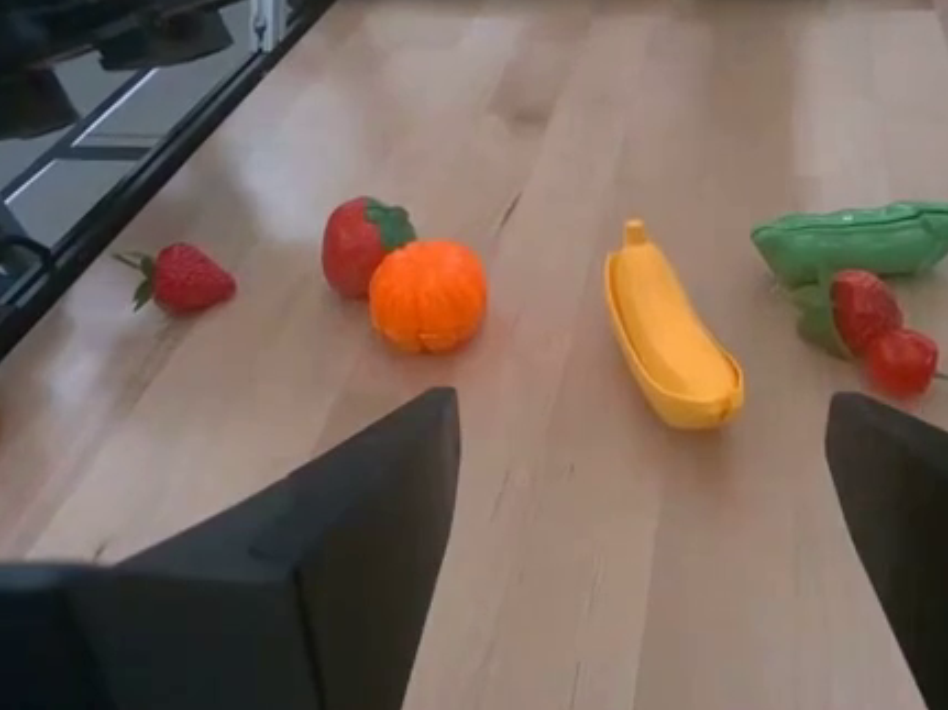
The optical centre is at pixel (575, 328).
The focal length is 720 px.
In cm, what are the coordinates of the green pea pod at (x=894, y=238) in a camera-aligned frame (x right, y down, z forward) whose origin is the gripper's fingertip point?
(12.7, -5.5, 19.6)
